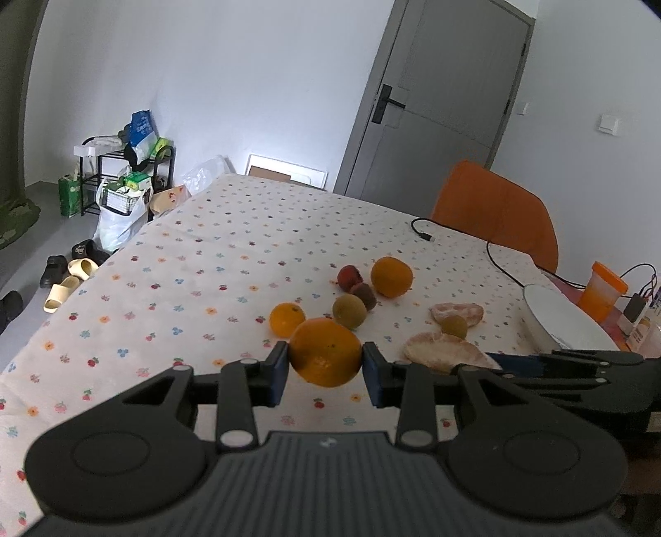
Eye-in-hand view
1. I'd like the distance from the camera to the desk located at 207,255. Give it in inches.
About 10.8 inches.
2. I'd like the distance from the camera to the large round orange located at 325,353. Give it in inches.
About 5.4 inches.
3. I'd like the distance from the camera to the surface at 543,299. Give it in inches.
About 14.4 inches.
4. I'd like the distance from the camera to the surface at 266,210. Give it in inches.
About 16.3 inches.
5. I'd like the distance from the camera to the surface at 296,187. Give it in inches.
About 21.6 inches.
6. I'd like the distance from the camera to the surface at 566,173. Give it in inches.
About 39.9 inches.
